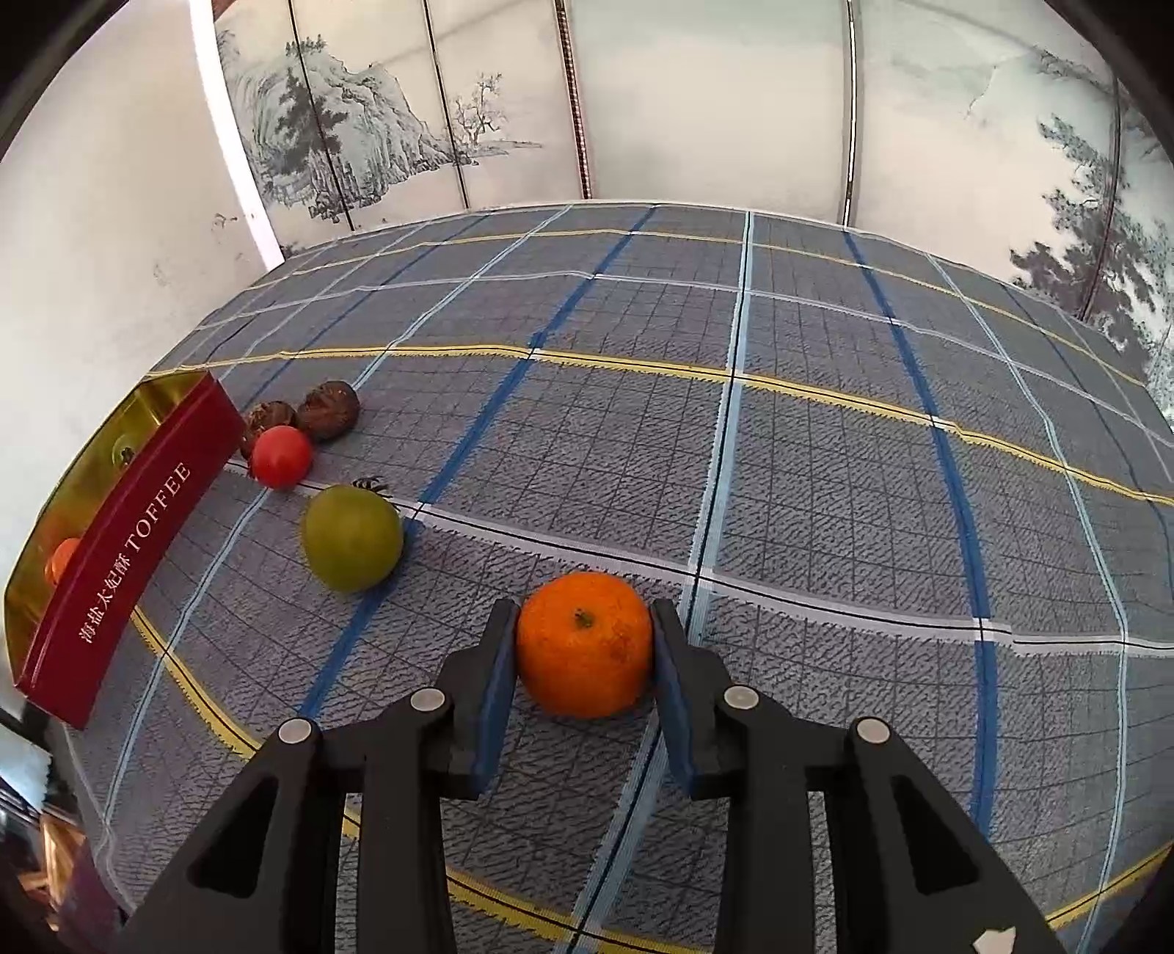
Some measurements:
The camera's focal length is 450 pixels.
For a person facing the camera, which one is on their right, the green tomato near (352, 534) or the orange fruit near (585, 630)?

The green tomato

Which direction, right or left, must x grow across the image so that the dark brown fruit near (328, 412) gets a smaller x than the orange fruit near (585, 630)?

Right

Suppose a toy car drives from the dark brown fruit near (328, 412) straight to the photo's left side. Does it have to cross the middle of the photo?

No

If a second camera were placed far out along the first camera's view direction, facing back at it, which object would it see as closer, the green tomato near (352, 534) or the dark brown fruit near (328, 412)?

The dark brown fruit

